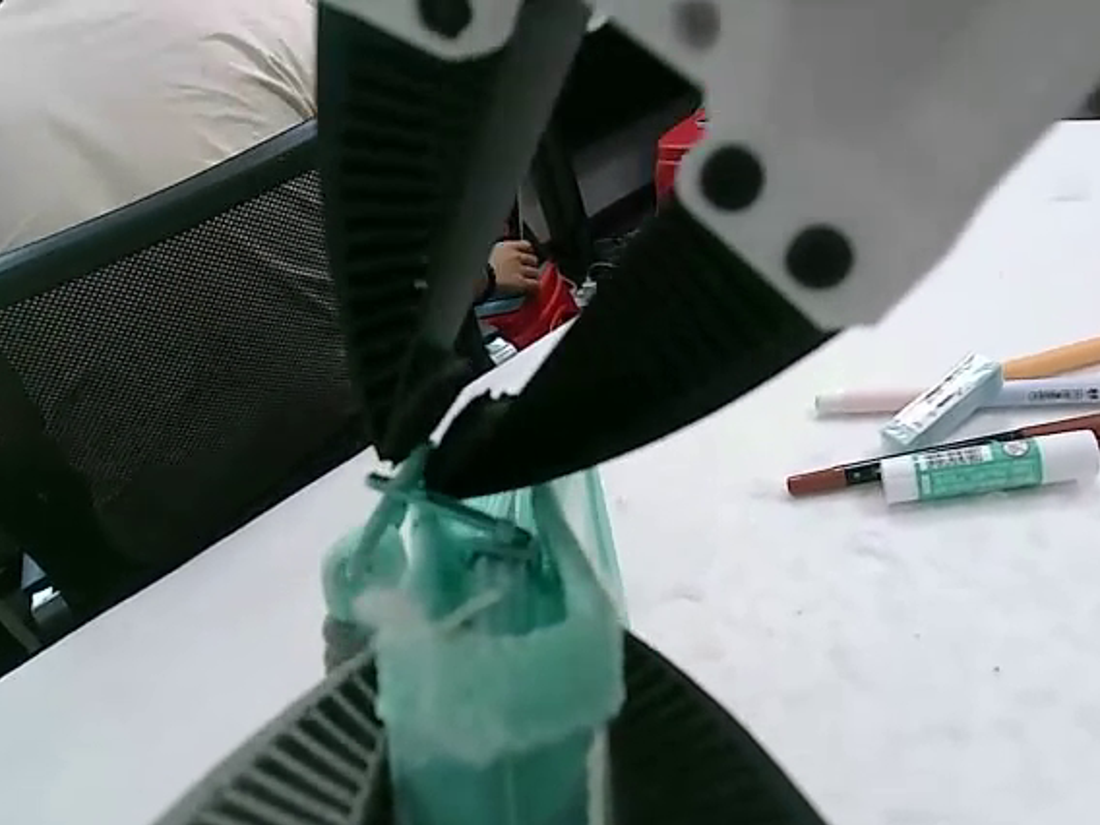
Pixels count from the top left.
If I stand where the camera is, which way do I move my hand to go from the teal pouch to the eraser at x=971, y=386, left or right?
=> Right.
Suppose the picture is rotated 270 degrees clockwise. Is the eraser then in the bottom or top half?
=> Top.
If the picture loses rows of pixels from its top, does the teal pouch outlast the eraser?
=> Yes.
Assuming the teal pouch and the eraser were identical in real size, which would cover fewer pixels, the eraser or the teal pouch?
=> The eraser.
